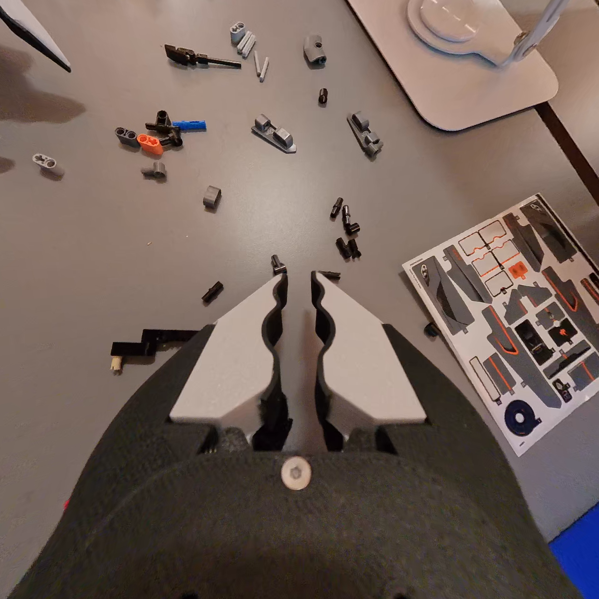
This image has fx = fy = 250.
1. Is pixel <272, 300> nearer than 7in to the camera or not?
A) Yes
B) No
A) Yes
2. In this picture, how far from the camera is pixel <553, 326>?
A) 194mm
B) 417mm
A) 194mm
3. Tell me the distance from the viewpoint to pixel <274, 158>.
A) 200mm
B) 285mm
A) 200mm
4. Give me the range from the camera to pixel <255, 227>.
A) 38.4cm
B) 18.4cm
B) 18.4cm
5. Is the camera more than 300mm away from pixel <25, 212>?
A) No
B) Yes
A) No
